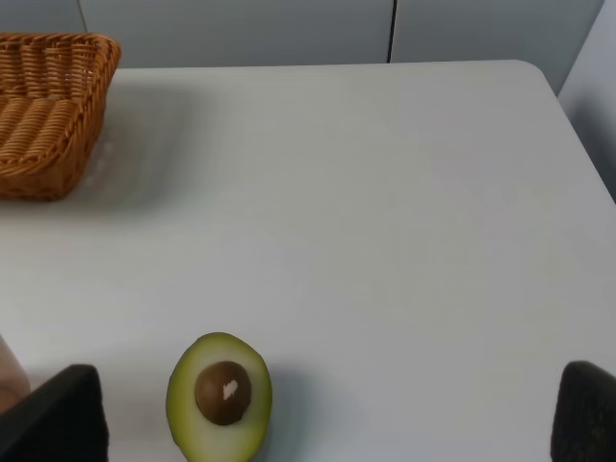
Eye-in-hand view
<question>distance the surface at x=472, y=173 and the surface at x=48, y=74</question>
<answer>I get 44.2 cm.</answer>
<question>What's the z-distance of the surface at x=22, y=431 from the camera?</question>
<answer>The surface at x=22, y=431 sits about 9.1 cm away.</answer>
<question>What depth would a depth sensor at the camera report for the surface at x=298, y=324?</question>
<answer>43.7 cm from the camera.</answer>
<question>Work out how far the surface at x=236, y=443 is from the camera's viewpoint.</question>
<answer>It's 34.9 cm away.</answer>
